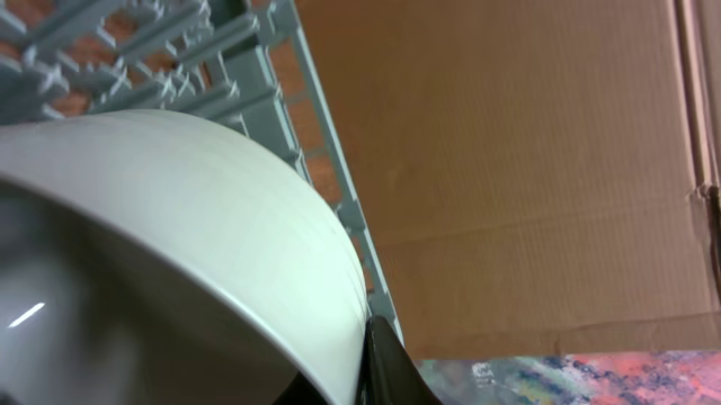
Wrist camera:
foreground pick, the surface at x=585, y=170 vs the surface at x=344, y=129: the surface at x=585, y=170
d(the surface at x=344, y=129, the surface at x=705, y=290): 50.3 cm
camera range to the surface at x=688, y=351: 47.2 cm
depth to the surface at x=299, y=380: 6.1 cm
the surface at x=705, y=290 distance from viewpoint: 44.4 cm
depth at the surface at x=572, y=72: 42.3 cm
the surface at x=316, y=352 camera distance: 6.2 cm
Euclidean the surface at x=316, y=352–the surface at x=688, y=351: 62.3 cm
